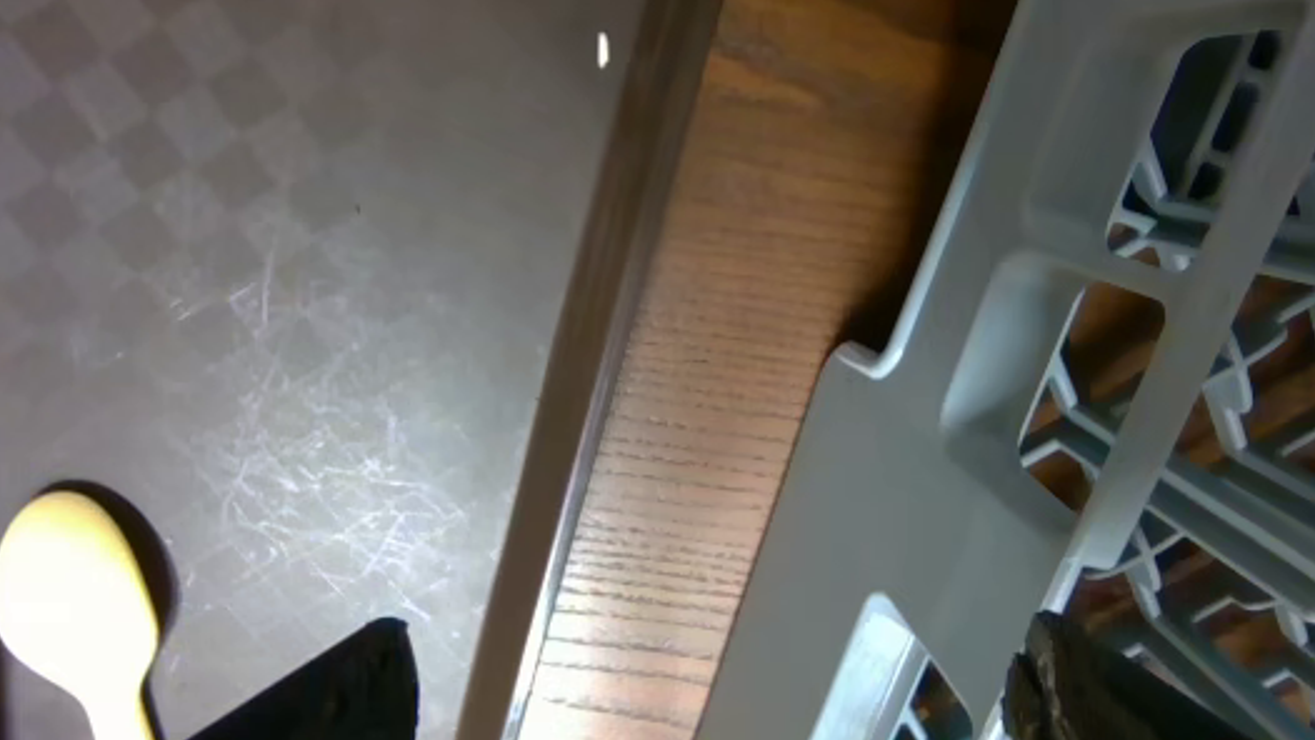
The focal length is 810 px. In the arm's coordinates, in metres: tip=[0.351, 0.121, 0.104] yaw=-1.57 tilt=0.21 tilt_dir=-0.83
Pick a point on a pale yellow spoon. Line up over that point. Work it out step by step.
Pale yellow spoon: pixel (73, 613)
Where the gripper would land: (633, 400)
Gap right in the picture: about -0.135 m
Gap up in the picture: about -0.046 m
Picture right, in the arm's axes = (cos(yaw), sin(yaw)) = (cos(-1.57), sin(-1.57)) = (0.001, -1.000)
Picture up, in the arm's axes = (-sin(yaw), cos(yaw)) = (1.000, 0.001)
Move = gap right * picture right + gap up * picture up = -0.135 * (0.001, -1.000) + (-0.046) * (1.000, 0.001) = (-0.046, 0.135) m
Target = tip + move = (0.351, 0.121) + (-0.046, 0.135) = (0.305, 0.256) m
Distance to move = sqrt((-0.046)^2 + 0.135^2) = 0.143 m
Lined up before moving (within 0.02 m)? 0.143 >= 0.02, so no
